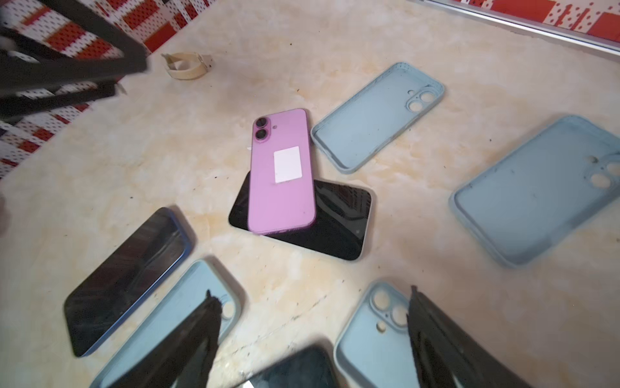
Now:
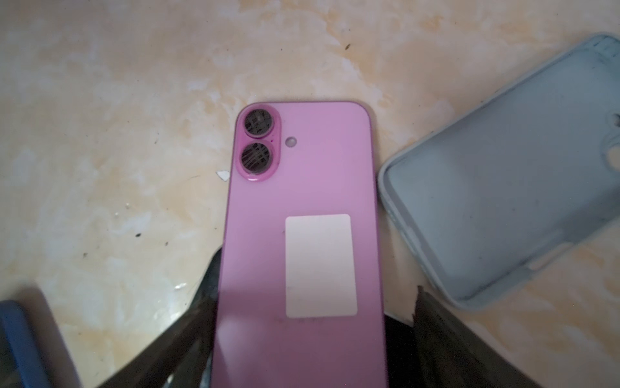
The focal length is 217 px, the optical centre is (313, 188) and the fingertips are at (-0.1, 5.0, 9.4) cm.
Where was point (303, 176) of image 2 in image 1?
[280, 137]
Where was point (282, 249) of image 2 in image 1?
[272, 162]
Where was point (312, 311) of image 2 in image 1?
[285, 178]
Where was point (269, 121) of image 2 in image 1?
[265, 121]
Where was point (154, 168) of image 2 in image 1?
[220, 152]
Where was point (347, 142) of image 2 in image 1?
[297, 122]
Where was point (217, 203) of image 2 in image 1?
[247, 159]
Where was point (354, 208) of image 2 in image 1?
[300, 143]
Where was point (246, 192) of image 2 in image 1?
[258, 147]
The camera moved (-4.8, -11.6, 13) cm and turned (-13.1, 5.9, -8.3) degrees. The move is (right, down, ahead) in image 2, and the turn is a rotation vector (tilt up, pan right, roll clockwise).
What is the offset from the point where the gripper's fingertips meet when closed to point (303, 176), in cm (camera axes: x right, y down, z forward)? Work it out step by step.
Match in image 1: (280, 137)
Lens distortion: small, but non-square pixels can throw off triangulation
Depth by eye ~ 10.7 cm
Right of the camera = (x - centre x) * depth / focal length = (303 - 313) * 10.7 / 217 = -0.5 cm
Down from the camera = (y - centre y) * depth / focal length = (176 - 188) * 10.7 / 217 = -0.6 cm
Offset = (right, down, depth) - fingertips = (-0.5, -0.6, 10.7) - (-0.1, 5.0, 9.4) = (-0.4, -5.6, 1.3) cm
Between the fingers? no
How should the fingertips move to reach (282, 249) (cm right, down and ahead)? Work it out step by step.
Match in image 1: (272, 162)
Lens distortion: small
With the camera's turn undone = (272, 162) rotated by (13.1, -5.9, 8.3) degrees = (253, 100)
Parallax in y = 100 - 249 = -149 px
Pixels from centre = 100 - 188 = -88 px
Depth = (focal length * move down - pixels from centre * move ahead) / parallax = (217 * (-11.6) - (-88) * 13) / (-149) = (-2517.2 - (-1144)) / (-149) = -1373.2 / (-149) = 9.2 cm
Right of the camera ~ -1.4 cm
Down from the camera ~ 2.4 cm
Offset = (right, down, depth) - fingertips = (-1.4, 2.4, 9.2) - (-0.1, 5.0, 9.4) = (-1.3, -2.6, -0.2) cm
Between the fingers? no
